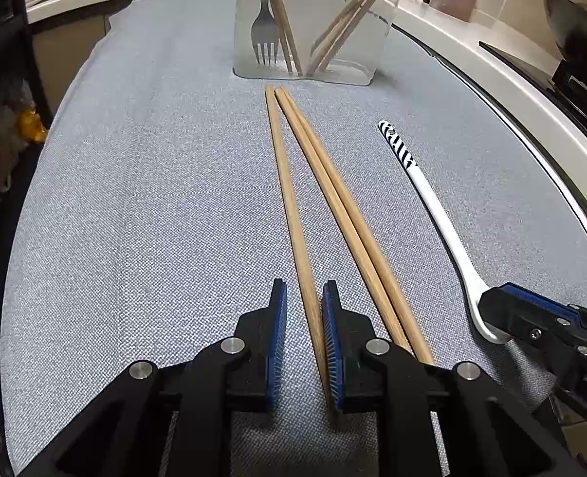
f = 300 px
Prompt: Is the grey-blue woven mat at (149,199) less than 0.07 metres away from where the picture was taken?
Response: no

Prompt: i need the depth for the metal fork at (264,24)
Report lengths in m.
Response: 0.210 metres

Prompt: From where this photo was taken, how far away is pixel (93,274), in m?
Response: 0.121 metres

Prompt: Which would the camera see as farther away: pixel (336,420) or pixel (315,158)?
Response: pixel (315,158)

Prompt: Find the distance between pixel (504,216) and the camera. Report lengths in m.
Response: 0.188 metres

Prompt: Pixel (400,61) — depth, in m?
Response: 0.331 metres

Prompt: Farther one, pixel (377,137) or pixel (467,312)?
Response: pixel (377,137)

